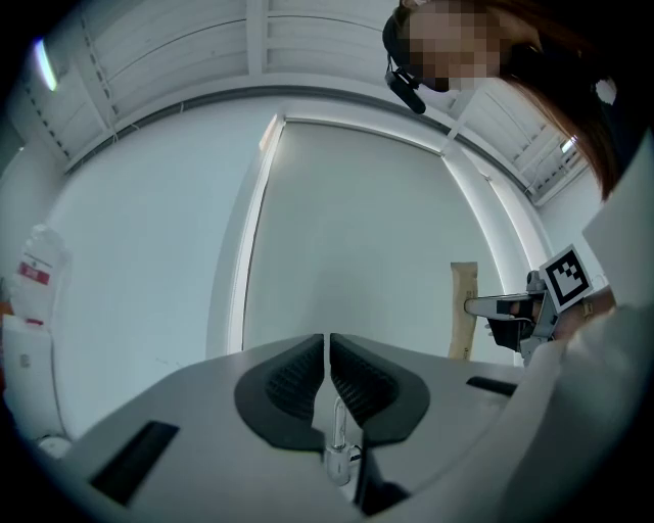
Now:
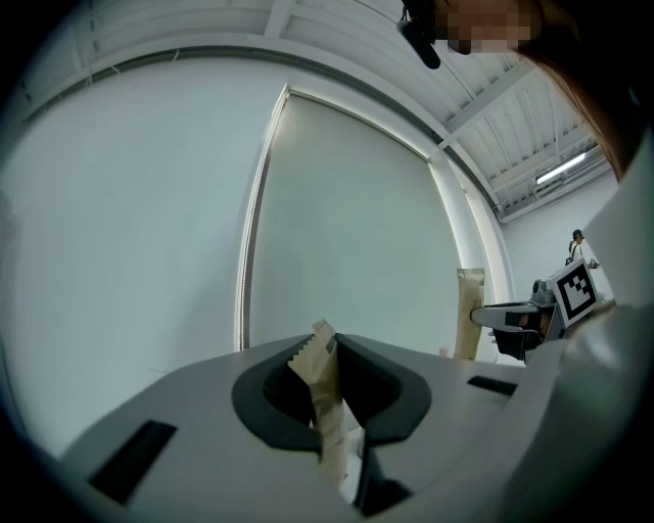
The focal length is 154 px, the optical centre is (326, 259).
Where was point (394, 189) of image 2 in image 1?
[401, 189]
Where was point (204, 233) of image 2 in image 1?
[200, 251]
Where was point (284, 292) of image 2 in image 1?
[276, 300]
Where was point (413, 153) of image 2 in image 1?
[422, 150]
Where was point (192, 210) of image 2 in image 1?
[193, 235]
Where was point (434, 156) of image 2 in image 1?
[446, 148]
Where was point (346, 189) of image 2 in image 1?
[343, 198]
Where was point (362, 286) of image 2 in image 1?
[360, 294]
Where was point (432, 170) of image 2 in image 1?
[447, 162]
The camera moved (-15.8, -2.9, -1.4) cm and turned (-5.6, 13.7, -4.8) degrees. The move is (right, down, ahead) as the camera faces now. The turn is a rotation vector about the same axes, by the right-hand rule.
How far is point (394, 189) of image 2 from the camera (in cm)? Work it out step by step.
Same point in image 1: (401, 189)
Lens distortion: too large to triangulate
Depth by eye ≈ 90.2 cm
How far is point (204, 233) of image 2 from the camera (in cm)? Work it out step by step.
Same point in image 1: (200, 251)
Lens distortion: too large to triangulate
Depth by eye ≈ 26.9 cm
